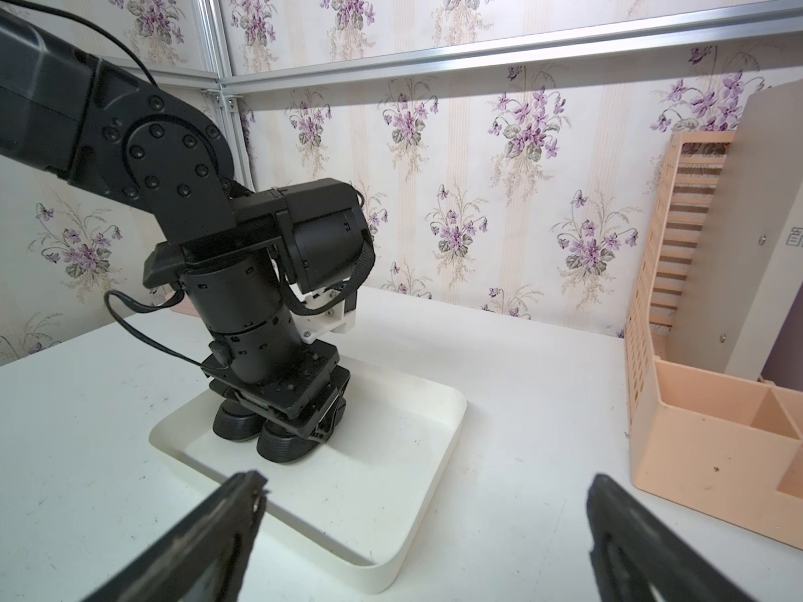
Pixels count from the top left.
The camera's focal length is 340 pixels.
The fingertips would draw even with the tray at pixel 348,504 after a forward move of 12.7 centimetres.
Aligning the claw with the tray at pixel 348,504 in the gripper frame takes 5.9 centimetres to the left and 19.6 centimetres down.
